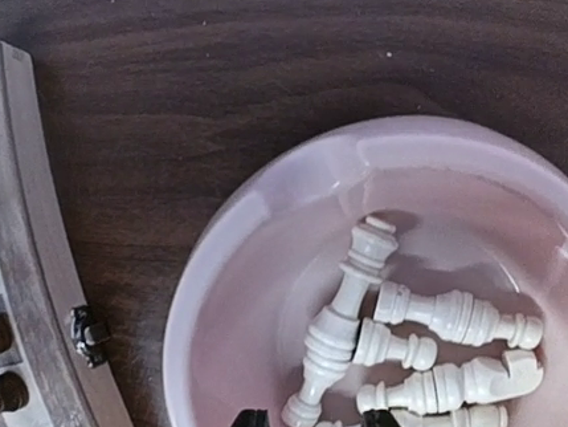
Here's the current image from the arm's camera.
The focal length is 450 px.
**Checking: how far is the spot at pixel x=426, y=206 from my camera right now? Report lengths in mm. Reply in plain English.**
The camera is separated from the spot at pixel x=426, y=206 by 134 millimetres.

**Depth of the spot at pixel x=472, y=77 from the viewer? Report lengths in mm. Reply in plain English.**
The spot at pixel x=472, y=77 lies at roughly 149 millimetres from the camera.

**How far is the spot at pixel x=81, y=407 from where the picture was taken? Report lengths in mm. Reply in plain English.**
In camera coordinates, the spot at pixel x=81, y=407 has a depth of 158 millimetres.

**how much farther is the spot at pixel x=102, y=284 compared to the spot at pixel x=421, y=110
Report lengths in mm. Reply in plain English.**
The camera's distance to the spot at pixel x=102, y=284 is greater than its distance to the spot at pixel x=421, y=110 by 28 millimetres.

